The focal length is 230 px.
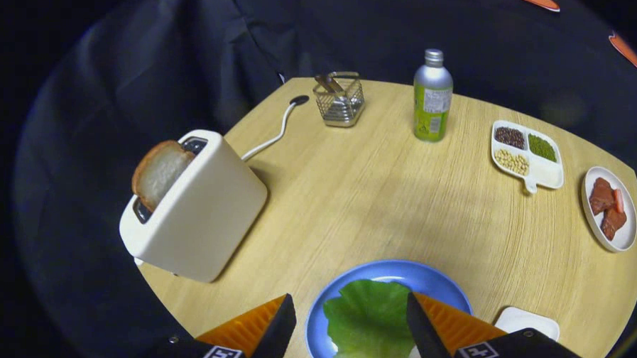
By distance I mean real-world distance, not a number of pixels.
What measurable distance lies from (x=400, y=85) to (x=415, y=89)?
0.281m

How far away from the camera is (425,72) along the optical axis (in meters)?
0.294

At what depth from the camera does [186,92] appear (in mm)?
790

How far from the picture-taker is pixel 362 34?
589 mm

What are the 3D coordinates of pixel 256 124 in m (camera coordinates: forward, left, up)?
(0.627, 0.176, 0.177)

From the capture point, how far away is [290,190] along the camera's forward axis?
0.423 metres

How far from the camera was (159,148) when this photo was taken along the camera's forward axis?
9.29 inches

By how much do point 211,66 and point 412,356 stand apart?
1.196 metres

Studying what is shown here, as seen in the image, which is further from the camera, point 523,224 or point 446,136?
point 446,136

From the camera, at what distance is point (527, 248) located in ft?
0.713

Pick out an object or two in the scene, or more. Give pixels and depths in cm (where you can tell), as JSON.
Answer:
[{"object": "small wire basket", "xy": [340, 99]}, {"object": "oval dish", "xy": [611, 209]}, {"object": "desk", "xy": [387, 209], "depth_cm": 33.9}, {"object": "leafy greens", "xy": [366, 326], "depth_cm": 21.6}, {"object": "white divided dish", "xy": [527, 154], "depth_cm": 29.9}, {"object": "toaster", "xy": [194, 212], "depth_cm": 27.8}]

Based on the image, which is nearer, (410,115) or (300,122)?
(410,115)

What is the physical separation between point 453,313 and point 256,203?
0.342m

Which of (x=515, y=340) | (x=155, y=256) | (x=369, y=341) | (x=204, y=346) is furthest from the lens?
(x=155, y=256)

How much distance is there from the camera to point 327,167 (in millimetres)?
433

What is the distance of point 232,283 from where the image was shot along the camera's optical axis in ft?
1.077

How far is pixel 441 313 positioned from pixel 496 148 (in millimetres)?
386

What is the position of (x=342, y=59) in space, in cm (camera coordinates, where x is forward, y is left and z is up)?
(74.8, -7.0, 50.7)
